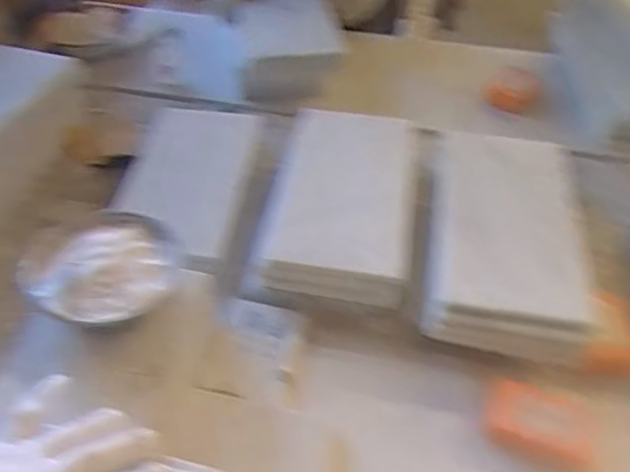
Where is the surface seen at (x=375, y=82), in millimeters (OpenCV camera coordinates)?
(101, -258, 1035)

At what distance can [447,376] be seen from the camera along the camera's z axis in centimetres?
64.6

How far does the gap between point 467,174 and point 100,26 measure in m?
0.731

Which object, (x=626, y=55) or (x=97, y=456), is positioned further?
(x=626, y=55)

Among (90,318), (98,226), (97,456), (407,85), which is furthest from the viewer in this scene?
(407,85)

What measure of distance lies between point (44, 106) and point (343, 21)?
565mm

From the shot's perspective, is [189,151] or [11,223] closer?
[11,223]

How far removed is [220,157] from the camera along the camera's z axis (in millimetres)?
928

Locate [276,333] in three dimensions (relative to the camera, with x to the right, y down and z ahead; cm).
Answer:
(-4.3, 10.9, 68.5)

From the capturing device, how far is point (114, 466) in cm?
39.8

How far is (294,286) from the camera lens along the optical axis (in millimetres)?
702

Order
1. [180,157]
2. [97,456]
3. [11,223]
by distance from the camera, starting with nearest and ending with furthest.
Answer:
[97,456]
[11,223]
[180,157]

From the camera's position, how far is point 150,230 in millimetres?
635

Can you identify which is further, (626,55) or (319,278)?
(626,55)

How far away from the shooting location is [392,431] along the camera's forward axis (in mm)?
604

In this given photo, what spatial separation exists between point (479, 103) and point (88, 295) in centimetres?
71.7

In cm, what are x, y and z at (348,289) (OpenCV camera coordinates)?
(3.7, 5.9, 69.0)

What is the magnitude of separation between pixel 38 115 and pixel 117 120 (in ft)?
0.561

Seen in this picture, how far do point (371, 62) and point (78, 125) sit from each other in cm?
50.0

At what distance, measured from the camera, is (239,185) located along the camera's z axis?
0.890 meters

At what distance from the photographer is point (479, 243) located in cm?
70.1

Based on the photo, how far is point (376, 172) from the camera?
75.0 centimetres

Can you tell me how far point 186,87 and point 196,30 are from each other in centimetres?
14.6
